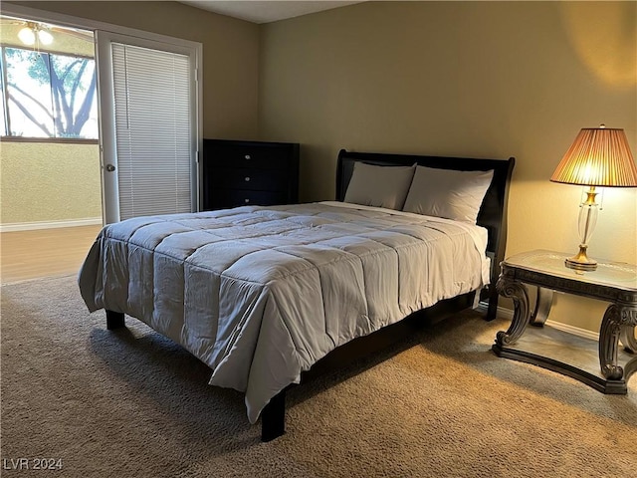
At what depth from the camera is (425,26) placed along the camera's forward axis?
3.59 m

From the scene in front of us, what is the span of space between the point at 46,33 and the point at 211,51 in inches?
106

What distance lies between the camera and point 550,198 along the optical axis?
10.1ft

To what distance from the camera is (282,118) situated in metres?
4.82

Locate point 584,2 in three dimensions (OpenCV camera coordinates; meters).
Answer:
(1.61, -1.43, 2.84)

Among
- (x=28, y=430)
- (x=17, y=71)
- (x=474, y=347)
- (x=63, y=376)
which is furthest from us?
(x=17, y=71)

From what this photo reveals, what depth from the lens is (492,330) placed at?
3.13m

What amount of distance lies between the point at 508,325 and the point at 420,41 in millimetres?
2223

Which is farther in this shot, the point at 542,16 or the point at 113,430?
the point at 542,16

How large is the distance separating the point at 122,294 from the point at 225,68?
9.40 ft

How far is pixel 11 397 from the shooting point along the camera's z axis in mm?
2090

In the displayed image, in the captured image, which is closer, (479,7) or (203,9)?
(479,7)

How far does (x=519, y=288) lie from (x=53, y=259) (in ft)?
13.8

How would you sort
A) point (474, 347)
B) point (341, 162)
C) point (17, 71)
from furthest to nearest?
point (17, 71) > point (341, 162) > point (474, 347)

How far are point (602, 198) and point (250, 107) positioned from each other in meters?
3.43

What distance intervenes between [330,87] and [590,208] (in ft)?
8.31

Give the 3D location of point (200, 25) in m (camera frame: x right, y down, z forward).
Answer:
(-1.10, -2.00, 4.38)

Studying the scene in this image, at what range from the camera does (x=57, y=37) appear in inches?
233

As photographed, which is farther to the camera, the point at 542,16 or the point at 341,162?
the point at 341,162

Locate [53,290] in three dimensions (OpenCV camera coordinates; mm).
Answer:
(-2044, 395, 3611)

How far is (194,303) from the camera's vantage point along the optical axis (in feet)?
6.89

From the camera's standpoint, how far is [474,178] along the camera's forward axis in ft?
10.5

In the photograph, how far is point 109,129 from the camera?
3969 mm
